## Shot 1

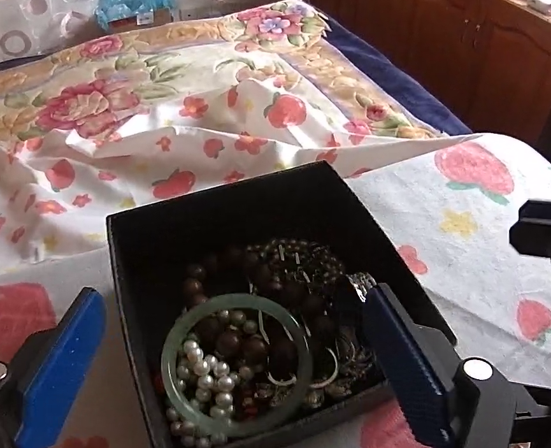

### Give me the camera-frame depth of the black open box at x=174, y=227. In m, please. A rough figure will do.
0.20 metres

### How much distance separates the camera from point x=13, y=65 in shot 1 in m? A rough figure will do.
0.98 metres

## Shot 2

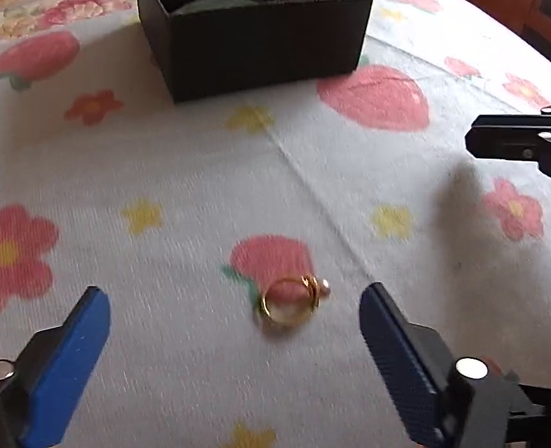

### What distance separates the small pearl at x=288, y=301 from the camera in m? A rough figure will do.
0.15 metres

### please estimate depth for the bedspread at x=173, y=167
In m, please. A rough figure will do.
0.18 metres

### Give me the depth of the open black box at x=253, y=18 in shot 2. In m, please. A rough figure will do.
0.19 metres

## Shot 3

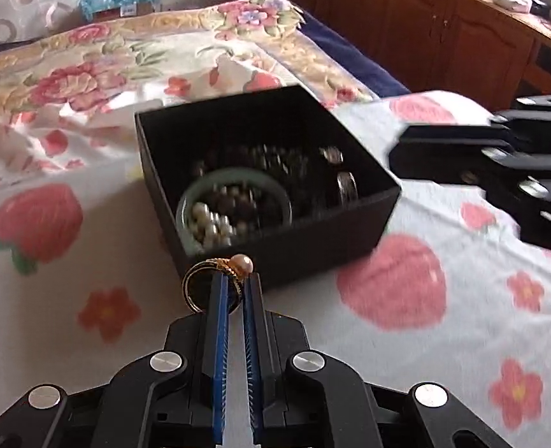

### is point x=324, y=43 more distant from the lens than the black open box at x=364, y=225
Yes

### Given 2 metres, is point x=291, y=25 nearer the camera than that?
Yes

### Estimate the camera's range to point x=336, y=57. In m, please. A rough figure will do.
1.09 metres

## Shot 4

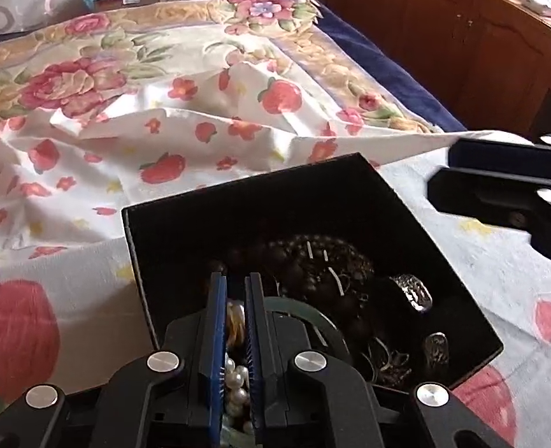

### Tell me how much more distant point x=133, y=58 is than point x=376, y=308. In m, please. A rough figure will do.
0.71 metres

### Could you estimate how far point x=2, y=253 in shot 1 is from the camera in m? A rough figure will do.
0.48 metres

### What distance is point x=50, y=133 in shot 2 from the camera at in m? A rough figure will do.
0.19 metres

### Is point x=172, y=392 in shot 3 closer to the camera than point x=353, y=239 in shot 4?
Yes

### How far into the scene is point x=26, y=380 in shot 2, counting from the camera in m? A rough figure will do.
0.06 metres

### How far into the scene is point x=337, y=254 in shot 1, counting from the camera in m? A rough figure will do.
0.22 metres

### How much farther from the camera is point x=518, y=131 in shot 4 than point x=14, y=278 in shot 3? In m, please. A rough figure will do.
0.95 metres

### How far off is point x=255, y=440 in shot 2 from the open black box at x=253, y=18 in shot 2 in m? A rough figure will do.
0.19 metres

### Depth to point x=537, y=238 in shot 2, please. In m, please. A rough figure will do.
0.18 metres

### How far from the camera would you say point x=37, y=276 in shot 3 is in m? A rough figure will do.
0.21 metres

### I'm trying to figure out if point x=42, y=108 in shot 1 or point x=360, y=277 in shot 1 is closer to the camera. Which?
Point x=360, y=277 in shot 1

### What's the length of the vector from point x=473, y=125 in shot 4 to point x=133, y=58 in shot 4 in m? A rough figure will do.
1.21 metres

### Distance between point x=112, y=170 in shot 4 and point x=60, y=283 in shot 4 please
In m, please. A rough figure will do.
0.47 metres

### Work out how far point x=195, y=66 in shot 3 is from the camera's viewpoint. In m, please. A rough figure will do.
0.98 metres

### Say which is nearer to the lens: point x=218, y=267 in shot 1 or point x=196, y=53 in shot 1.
Point x=218, y=267 in shot 1

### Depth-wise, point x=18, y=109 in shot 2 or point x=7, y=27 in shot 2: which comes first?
Point x=18, y=109 in shot 2

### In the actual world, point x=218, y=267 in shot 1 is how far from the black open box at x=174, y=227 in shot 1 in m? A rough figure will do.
0.04 metres

